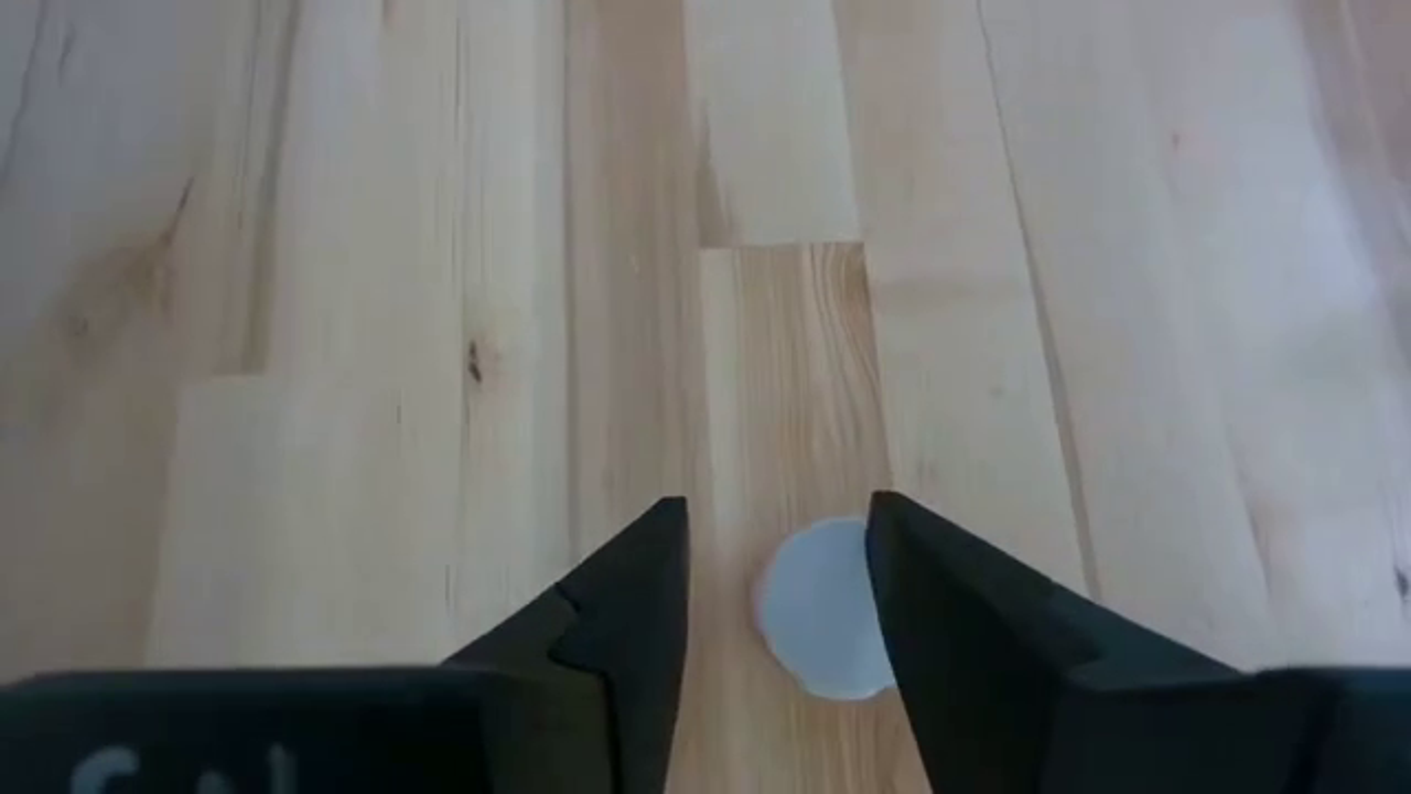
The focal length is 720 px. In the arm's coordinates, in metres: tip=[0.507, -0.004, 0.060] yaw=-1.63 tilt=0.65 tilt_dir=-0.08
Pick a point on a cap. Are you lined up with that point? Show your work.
Cap: at (823, 640)
Going straight down, the gripper lands at: (753, 562)
Gap right in the picture ≈ 0.006 m
Gap up in the picture ≈ -0.016 m
Picture right, in the arm's axes = (cos(yaw), sin(yaw)) = (cos(-1.63), sin(-1.63)) = (-0.059, -0.998)
Picture up, in the arm's axes = (-sin(yaw), cos(yaw)) = (0.998, -0.059)
Move = gap right × picture right + gap up × picture up = 0.006 × (-0.059, -0.998) + (-0.016) × (0.998, -0.059) = (-0.016, -0.005) m
Target = tip + move = (0.507, -0.004) + (-0.016, -0.005) = (0.491, -0.009) m
Length of the move = √((-0.016)² + (-0.005)²) = 0.017 m
Lined up (within 0.02 m)? 0.017 < 0.02, so yes
